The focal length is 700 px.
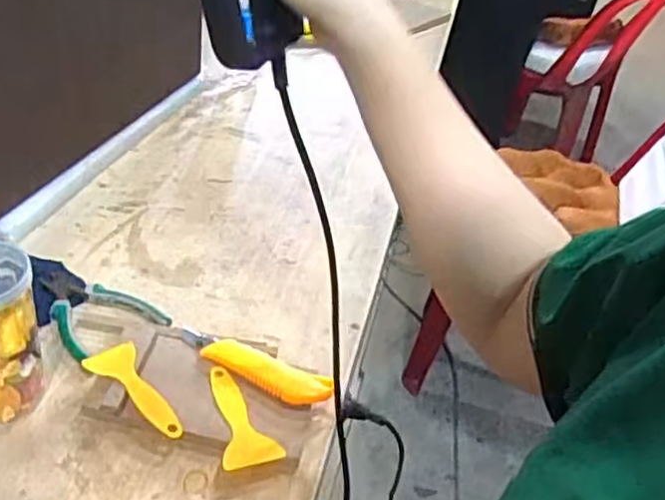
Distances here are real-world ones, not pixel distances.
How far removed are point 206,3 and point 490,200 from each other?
0.694 feet

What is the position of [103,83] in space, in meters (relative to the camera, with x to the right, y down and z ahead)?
(-0.429, -0.310, 1.260)

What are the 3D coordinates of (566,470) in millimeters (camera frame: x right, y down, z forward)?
(75, 72, 241)

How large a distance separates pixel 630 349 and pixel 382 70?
0.237m

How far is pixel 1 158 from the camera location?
1.358 meters

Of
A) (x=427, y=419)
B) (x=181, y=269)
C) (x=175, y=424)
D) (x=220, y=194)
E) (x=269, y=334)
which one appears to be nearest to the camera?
(x=175, y=424)

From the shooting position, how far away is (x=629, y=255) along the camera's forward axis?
1.012 feet

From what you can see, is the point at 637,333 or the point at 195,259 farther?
the point at 195,259

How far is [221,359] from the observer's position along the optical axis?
69.9 centimetres

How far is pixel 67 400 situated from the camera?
0.638 meters

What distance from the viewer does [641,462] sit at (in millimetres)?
220

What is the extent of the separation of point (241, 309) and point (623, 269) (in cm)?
53.8

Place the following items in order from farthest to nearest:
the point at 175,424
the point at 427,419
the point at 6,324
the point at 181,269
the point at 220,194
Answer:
the point at 427,419, the point at 220,194, the point at 181,269, the point at 175,424, the point at 6,324

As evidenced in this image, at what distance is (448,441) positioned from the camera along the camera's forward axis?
1.845 metres

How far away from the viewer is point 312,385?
2.215 feet

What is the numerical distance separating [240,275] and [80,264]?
0.642ft

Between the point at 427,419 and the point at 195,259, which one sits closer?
the point at 195,259

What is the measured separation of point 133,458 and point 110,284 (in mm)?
245

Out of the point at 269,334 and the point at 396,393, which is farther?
the point at 396,393

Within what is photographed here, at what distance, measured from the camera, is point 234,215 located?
972 millimetres

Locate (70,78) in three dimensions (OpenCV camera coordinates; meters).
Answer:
(-0.475, -0.310, 1.213)

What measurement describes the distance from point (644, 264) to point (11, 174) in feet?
4.559

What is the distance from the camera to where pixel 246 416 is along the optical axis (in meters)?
0.643
